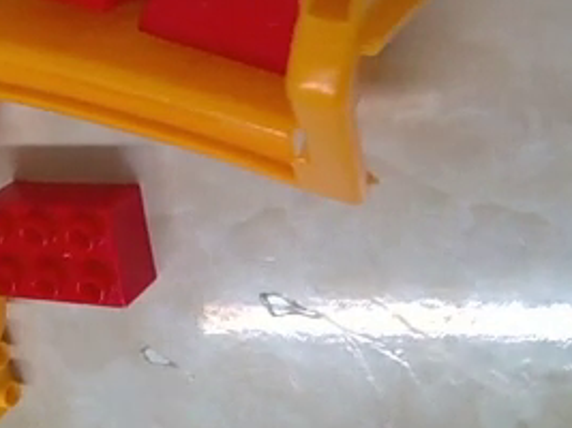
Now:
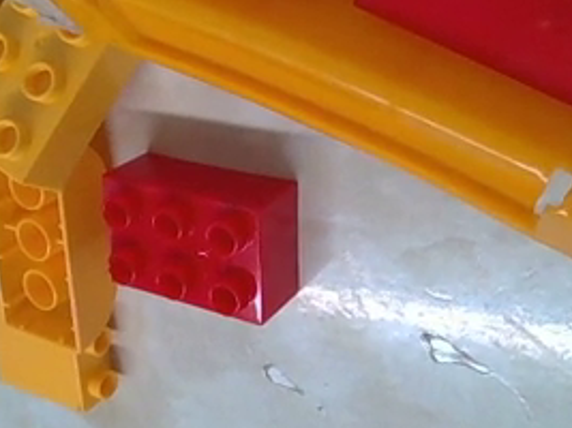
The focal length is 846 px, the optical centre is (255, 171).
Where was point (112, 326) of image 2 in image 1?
[7, 340]
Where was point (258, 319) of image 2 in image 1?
[121, 303]
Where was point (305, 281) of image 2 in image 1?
[160, 267]
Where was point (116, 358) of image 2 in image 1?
[16, 370]
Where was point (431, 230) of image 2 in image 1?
[249, 205]
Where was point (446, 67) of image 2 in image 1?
[210, 67]
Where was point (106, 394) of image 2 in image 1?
[11, 403]
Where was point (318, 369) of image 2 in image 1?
[184, 342]
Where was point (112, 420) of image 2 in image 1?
out of view
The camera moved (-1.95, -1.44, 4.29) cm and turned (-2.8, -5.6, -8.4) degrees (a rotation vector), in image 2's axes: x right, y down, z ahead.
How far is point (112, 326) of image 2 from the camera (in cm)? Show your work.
Match in image 1: (7, 340)
Lens distortion: small
Without the rotation = (7, 340) rotated by (2.8, 5.6, 8.4) degrees = (78, 263)
Parallax in y = 263 - 326 = -63 px
Pixels from centre = 263 - 171 = 92 px
Depth = (focal length * move down - pixels from centre * move ahead) / parallax = (846 * (-1.44) - 92 * 4.29) / (-63) = (-1218.24 - 394.68) / (-63) = -1612.92 / (-63) = 25.6 cm
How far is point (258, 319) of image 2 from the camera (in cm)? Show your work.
Match in image 1: (121, 303)
Lens distortion: small
Without the rotation = (121, 303) rotated by (2.8, 5.6, 8.4) degrees = (191, 245)
Parallax in y = 245 - 319 = -74 px
Pixels from centre = 245 - 171 = 74 px
Depth = (focal length * move down - pixels from centre * move ahead) / parallax = (846 * (-1.44) - 74 * 4.29) / (-74) = (-1218.24 - 317.46) / (-74) = -1535.7 / (-74) = 20.8 cm
